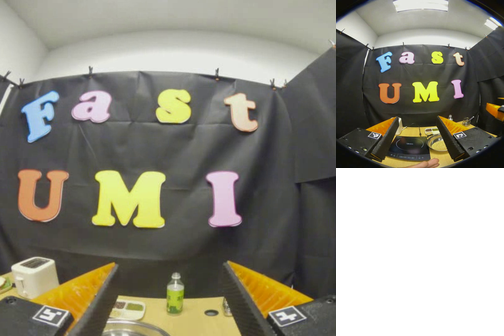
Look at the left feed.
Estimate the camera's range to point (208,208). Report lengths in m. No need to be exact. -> 0.94
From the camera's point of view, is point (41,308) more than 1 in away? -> yes
